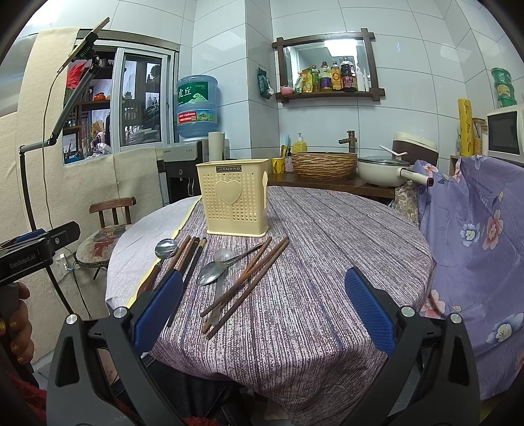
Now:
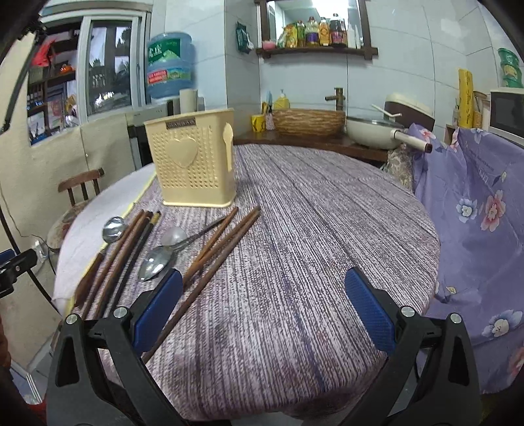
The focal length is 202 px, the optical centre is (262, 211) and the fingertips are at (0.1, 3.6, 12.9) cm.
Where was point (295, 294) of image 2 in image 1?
[319, 291]
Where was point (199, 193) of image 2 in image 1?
[240, 225]
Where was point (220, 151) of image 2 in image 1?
[260, 193]
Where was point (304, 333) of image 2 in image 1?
[326, 314]
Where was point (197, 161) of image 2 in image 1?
[241, 199]
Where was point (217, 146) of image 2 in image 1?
[258, 189]
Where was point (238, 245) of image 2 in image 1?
[275, 263]
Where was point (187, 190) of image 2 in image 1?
[229, 222]
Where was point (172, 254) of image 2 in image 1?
[225, 267]
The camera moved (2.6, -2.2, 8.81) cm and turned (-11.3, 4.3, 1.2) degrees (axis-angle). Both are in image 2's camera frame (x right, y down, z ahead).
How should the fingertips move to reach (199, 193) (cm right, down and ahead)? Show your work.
In image 1: (240, 225)
Lens distortion: too large to triangulate
Estimated depth ≈ 31.6 cm
Right of the camera ≈ -10.2 cm
Down from the camera ≈ -3.0 cm
From the fingertips = (right, down, depth) - fingertips = (-10.2, -3.0, 31.6) - (0.1, 3.6, 12.9) = (-10.3, -6.6, 18.7) cm
Is that point where the fingertips would close? no
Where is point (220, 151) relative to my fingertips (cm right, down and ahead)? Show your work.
In image 1: (260, 193)
Lens distortion: too large to triangulate
Estimated depth ≈ 27.7 cm
Right of the camera ≈ -6.0 cm
Down from the camera ≈ -8.6 cm
From the fingertips = (right, down, depth) - fingertips = (-6.0, -8.6, 27.7) - (0.1, 3.6, 12.9) = (-6.1, -12.2, 14.8) cm
Is that point where the fingertips would close? no
